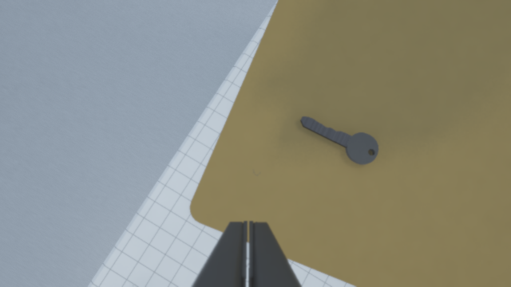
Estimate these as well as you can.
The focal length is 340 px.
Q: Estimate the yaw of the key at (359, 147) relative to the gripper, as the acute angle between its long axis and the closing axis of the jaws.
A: ~17°.
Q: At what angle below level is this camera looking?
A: ~77°.
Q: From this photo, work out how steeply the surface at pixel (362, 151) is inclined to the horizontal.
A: ~0°.
